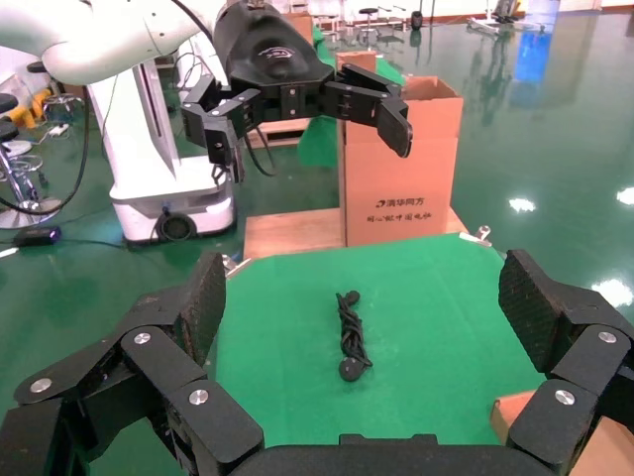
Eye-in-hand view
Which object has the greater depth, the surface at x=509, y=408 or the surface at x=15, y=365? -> the surface at x=15, y=365
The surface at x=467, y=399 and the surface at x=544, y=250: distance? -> 149 centimeters
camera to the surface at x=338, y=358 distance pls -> 72 centimeters
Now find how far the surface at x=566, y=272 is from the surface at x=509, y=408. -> 143 centimeters
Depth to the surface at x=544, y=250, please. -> 188 centimeters
